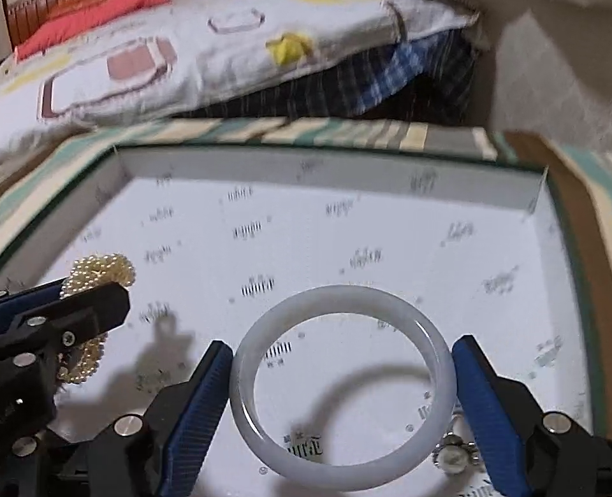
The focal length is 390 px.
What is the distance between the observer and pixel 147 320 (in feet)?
0.64

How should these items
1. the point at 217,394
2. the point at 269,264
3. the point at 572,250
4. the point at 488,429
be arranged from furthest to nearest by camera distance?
the point at 269,264, the point at 572,250, the point at 217,394, the point at 488,429

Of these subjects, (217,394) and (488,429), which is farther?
(217,394)

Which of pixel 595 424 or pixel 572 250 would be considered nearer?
pixel 595 424

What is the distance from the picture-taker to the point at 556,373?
0.14m

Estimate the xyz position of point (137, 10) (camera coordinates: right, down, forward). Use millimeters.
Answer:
(-906, -1226, 1619)

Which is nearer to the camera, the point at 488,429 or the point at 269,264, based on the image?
the point at 488,429

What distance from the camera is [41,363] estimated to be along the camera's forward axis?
7.6 cm

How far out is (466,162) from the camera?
0.708ft

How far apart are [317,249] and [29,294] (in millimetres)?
151

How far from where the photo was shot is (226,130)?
0.39 meters

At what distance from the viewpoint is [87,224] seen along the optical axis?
27.3cm

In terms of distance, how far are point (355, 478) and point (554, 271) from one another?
0.15 metres

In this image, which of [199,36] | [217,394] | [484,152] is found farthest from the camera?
[199,36]

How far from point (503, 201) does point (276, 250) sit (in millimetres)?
143

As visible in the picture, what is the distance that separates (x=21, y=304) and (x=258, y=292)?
119mm

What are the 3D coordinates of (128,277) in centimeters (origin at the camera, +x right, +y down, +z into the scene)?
(-7.9, 1.3, 16.1)

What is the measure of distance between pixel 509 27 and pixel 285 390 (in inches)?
33.94

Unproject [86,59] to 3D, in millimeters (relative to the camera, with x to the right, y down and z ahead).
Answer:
(-462, -385, 644)

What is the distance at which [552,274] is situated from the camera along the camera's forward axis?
0.17 metres

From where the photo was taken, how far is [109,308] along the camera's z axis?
0.459ft

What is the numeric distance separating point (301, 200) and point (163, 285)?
0.10 m

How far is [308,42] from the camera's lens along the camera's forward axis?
62.8cm
